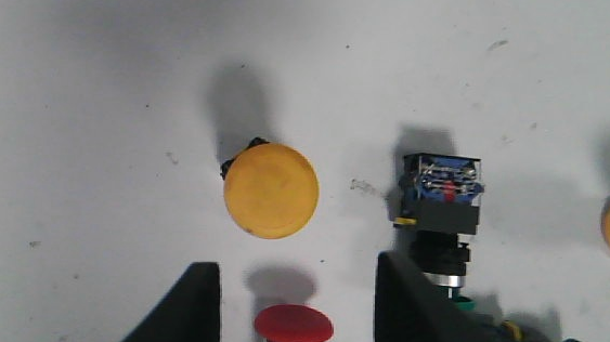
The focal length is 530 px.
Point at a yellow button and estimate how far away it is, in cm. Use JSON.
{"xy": [271, 191], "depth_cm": 21.2}
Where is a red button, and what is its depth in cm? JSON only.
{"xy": [293, 328], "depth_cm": 25.7}
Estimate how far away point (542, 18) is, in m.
0.330
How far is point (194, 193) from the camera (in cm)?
27.9
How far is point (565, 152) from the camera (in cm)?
32.7
